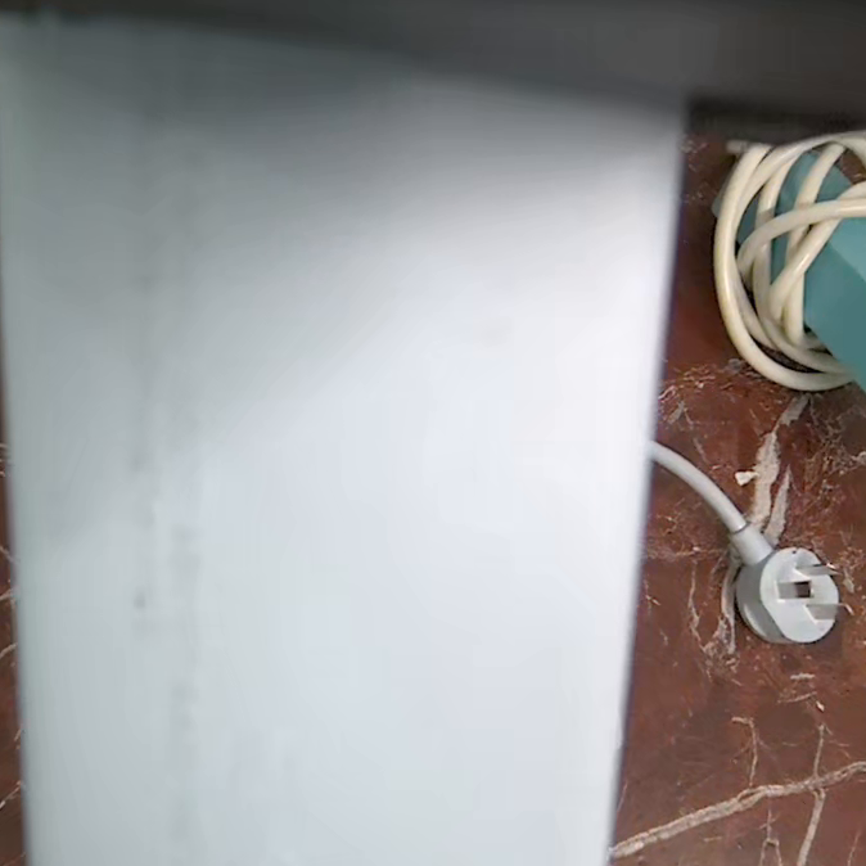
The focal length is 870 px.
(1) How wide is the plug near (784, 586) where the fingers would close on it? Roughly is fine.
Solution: I'd say 4 centimetres.
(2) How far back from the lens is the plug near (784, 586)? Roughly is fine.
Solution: It's about 36 centimetres away.
